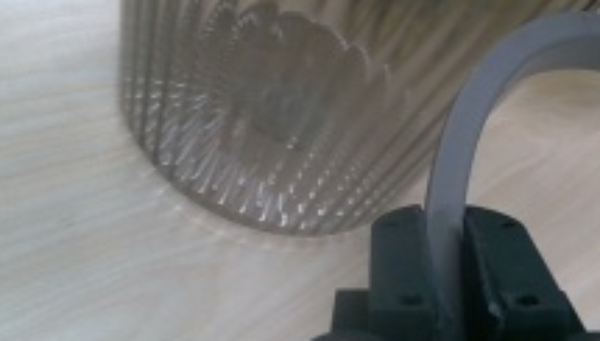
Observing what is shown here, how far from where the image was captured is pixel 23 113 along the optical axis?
0.985ft

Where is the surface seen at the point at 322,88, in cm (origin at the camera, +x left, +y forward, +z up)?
(-0.8, 21.3, 2.8)

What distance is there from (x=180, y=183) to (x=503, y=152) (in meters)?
0.220

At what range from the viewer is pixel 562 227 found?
1.245 ft

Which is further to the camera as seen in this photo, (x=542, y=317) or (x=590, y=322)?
(x=590, y=322)

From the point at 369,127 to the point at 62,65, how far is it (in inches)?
6.80

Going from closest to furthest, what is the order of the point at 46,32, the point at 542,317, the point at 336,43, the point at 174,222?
the point at 542,317 < the point at 336,43 < the point at 174,222 < the point at 46,32

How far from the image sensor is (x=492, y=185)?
0.378 m

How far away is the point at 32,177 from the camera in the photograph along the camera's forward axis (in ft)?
0.932

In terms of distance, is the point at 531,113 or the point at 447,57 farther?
the point at 531,113

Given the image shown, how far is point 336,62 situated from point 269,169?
71mm

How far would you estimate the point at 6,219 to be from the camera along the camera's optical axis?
270mm

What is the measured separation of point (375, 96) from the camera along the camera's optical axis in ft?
0.699

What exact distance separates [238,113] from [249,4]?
2.03 inches

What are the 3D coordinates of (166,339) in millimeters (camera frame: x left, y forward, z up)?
(56, 262, -72)

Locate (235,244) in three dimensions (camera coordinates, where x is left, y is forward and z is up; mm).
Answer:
(30, 297, -36)

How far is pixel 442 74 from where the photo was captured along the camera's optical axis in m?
0.203

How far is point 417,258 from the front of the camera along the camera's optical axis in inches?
3.55

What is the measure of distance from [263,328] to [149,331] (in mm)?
50

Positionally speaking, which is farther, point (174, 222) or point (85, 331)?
point (174, 222)

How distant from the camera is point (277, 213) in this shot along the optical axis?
287 millimetres

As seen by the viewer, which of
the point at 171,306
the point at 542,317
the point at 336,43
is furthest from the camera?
the point at 171,306

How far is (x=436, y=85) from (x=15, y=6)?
229mm
